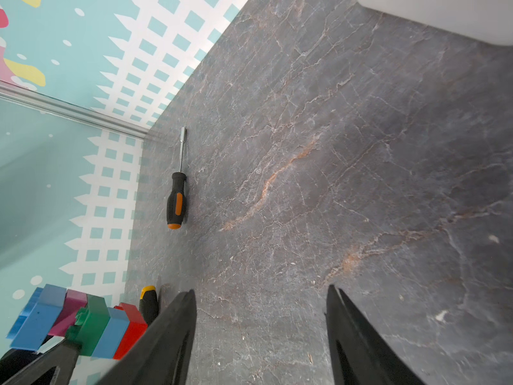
Cam-frame TCP up/down to face the long green brick located at (85, 333): down
remaining stroke from the fingertips to the long green brick located at (85, 333) (centimetres): 5.7
fingertip distance (the screwdriver located at (177, 202)) (centimetres): 32.1
